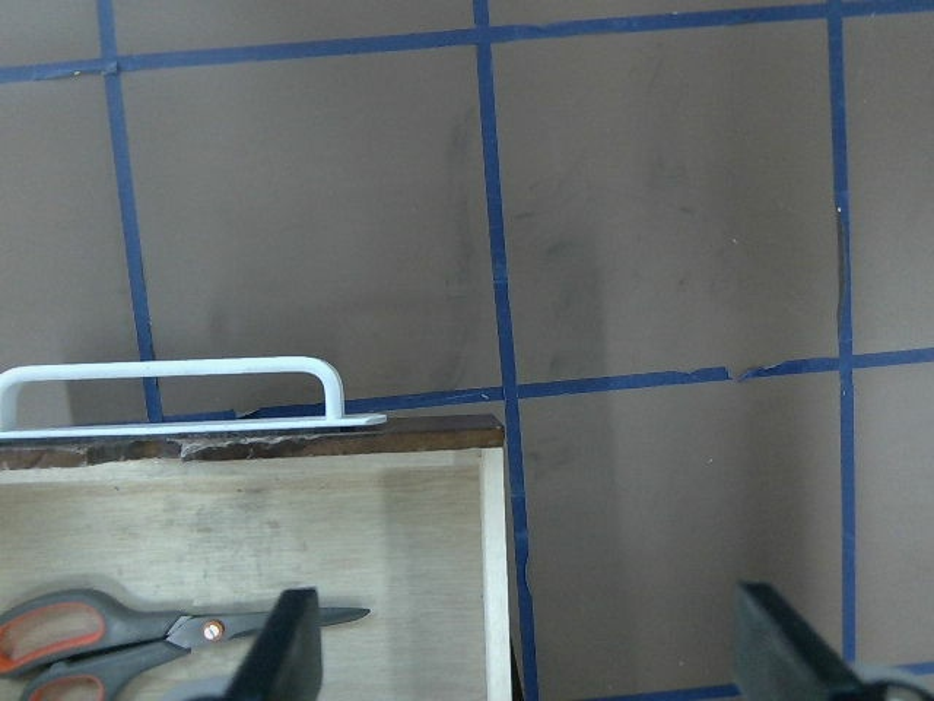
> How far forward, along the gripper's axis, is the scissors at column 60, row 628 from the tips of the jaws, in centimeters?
Approx. 19.3 centimeters.
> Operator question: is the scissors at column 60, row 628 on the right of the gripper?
No.
